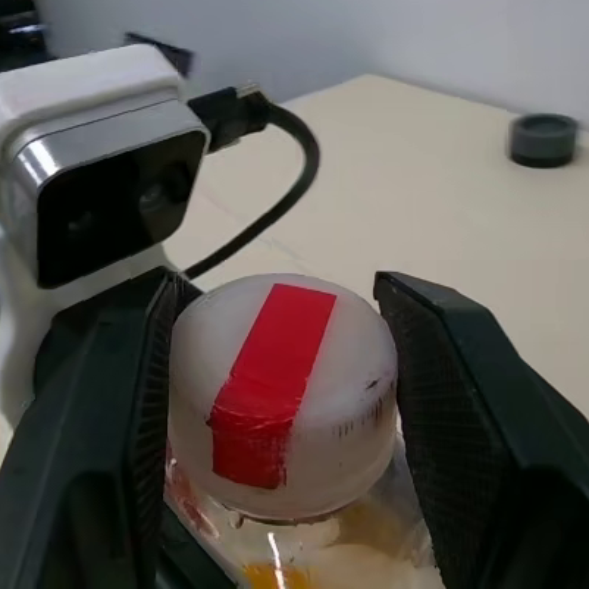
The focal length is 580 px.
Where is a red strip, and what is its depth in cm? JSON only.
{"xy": [259, 398], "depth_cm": 8.1}
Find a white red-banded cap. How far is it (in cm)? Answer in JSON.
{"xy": [285, 360], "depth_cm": 8.6}
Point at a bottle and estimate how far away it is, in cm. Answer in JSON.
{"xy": [285, 479], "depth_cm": 8.1}
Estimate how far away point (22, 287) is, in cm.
14.4
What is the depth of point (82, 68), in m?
0.124
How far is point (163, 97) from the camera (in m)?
0.128
